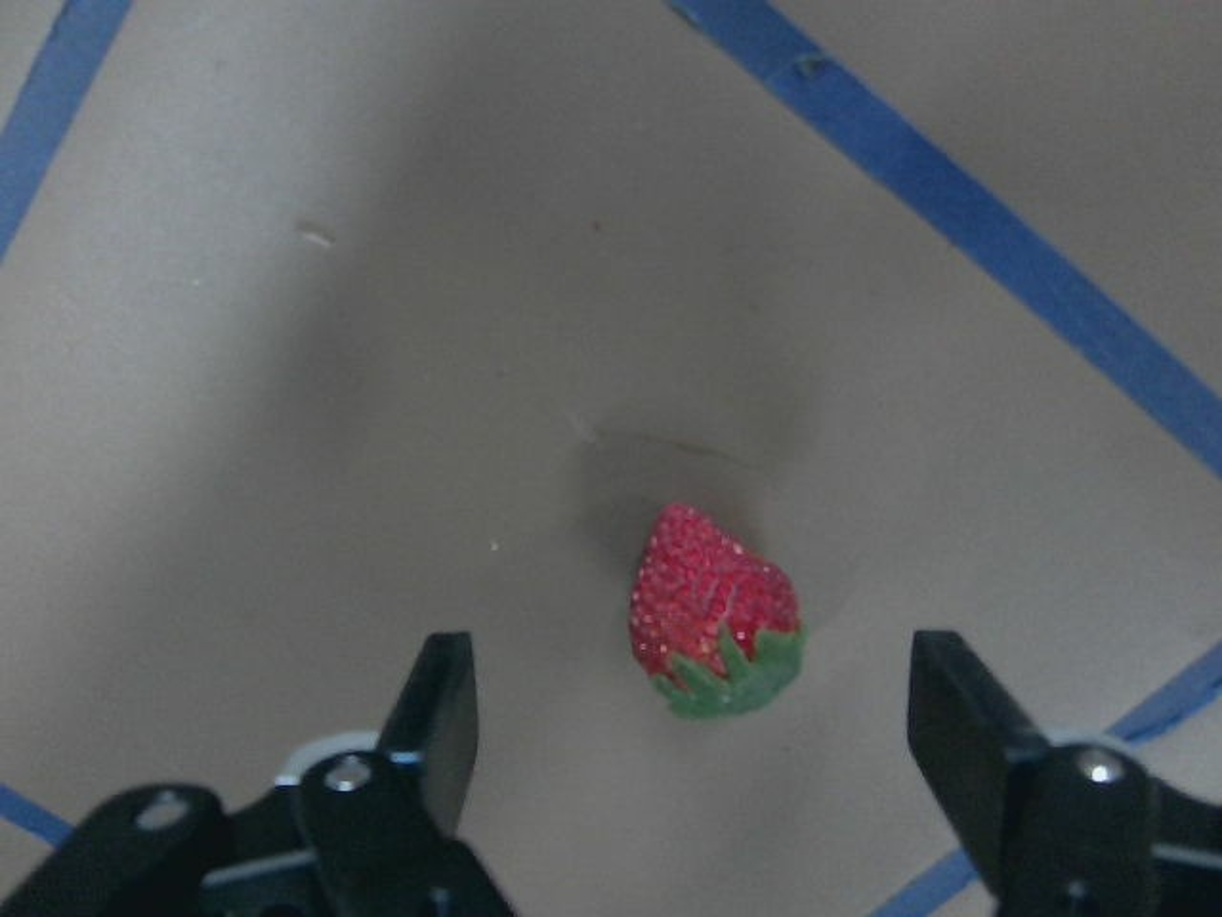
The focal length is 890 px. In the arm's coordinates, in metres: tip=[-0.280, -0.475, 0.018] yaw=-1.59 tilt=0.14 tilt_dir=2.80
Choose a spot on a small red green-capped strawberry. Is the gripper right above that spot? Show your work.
Small red green-capped strawberry: at (711, 614)
Where the gripper would land: (690, 670)
Offset right in the picture ≈ 0.003 m
Offset up in the picture ≈ 0.009 m
Picture right, in the arm's axes = (cos(yaw), sin(yaw)) = (cos(-1.59), sin(-1.59)) = (-0.019, -1.000)
Picture up, in the arm's axes = (-sin(yaw), cos(yaw)) = (1.000, -0.019)
Move = offset right · picture right + offset up · picture up = 0.003 · (-0.019, -1.000) + 0.009 · (1.000, -0.019) = (0.009, -0.003) m
Target = tip + move = (-0.280, -0.475) + (0.009, -0.003) = (-0.271, -0.478) m
Length of the move = √(0.009² + (-0.003)²) = 0.009 m
Lined up (within 0.02 m)? 0.009 < 0.02, so yes
